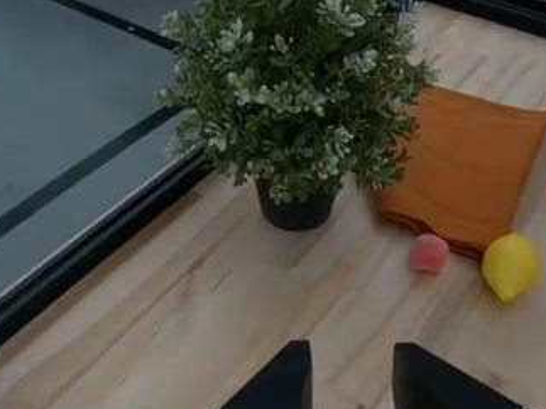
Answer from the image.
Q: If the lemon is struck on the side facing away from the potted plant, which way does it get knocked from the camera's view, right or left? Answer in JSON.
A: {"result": "left"}
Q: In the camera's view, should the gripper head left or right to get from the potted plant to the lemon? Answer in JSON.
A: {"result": "right"}
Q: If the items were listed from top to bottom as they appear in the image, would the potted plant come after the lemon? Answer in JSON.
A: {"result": "no"}
